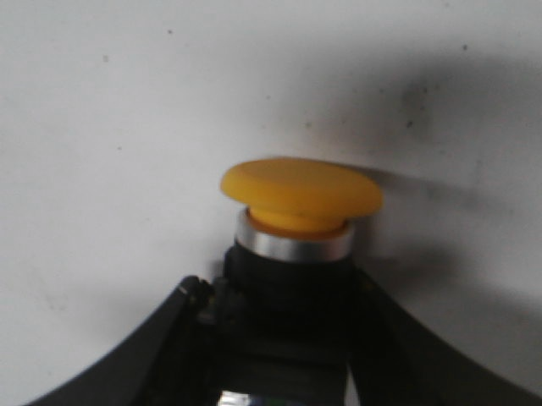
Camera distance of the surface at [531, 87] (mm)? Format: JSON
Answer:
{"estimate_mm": 107}
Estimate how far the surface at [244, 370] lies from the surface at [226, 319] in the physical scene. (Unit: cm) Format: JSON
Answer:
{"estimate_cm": 1.3}
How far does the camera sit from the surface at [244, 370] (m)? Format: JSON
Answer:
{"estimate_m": 0.096}
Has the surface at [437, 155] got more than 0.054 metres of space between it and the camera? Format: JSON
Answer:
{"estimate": true}
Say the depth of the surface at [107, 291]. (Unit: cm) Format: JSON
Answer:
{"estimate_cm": 14.4}
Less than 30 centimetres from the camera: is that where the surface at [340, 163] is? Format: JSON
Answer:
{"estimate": true}
